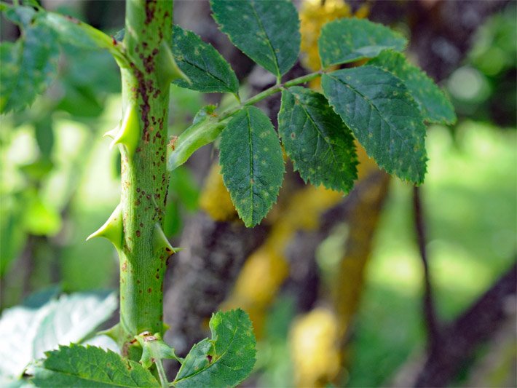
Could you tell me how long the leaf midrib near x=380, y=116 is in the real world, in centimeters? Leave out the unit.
2.9
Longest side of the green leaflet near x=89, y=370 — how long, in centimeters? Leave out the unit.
2.3
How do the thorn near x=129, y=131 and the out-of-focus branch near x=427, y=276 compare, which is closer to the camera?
thorn
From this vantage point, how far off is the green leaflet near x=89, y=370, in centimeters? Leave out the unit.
17.0
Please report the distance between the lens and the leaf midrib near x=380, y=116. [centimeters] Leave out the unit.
18.9
